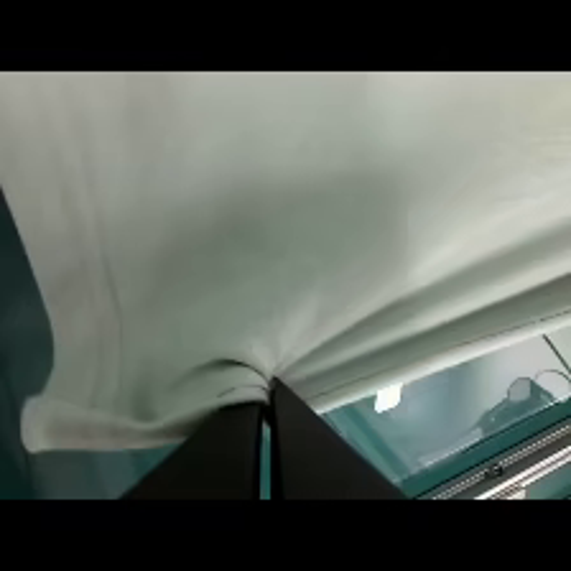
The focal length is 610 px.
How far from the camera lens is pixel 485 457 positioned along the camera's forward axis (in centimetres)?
40.1

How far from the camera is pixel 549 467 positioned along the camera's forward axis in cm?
43.5

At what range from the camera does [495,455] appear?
1.328 feet

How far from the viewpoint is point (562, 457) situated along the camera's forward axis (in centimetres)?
43.6
